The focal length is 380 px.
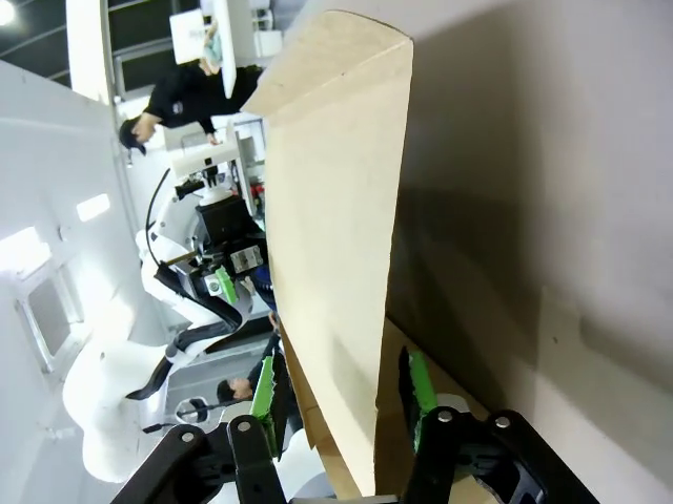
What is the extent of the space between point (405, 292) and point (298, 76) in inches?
6.91

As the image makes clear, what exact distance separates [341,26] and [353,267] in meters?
0.082

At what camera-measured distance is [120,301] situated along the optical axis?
3.852 m

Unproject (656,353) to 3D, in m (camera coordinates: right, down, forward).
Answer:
(0.101, 0.029, 0.088)

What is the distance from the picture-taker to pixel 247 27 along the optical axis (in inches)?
48.28

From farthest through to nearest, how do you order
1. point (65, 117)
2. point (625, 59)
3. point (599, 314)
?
point (65, 117), point (599, 314), point (625, 59)

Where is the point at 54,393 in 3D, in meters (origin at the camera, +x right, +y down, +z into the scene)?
(-1.959, 0.910, 2.026)

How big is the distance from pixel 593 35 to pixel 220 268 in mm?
351

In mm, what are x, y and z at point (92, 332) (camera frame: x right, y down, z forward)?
(-2219, 638, 2940)

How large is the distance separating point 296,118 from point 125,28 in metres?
6.056

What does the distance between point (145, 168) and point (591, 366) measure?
5874mm

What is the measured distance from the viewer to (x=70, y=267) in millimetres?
2838

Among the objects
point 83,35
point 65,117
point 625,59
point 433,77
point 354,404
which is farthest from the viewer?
point 83,35

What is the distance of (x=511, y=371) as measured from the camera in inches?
6.75

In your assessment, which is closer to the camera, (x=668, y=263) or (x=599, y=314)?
(x=668, y=263)

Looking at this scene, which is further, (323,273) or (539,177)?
(323,273)

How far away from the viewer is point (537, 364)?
15.1 cm

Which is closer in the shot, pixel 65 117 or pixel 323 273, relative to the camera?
pixel 323 273

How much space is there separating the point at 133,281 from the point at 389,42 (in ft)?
16.692

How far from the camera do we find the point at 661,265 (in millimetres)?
82

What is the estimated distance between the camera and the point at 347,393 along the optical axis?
15.9 centimetres

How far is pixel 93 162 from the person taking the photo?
377.2 cm

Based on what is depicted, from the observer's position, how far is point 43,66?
3907 mm
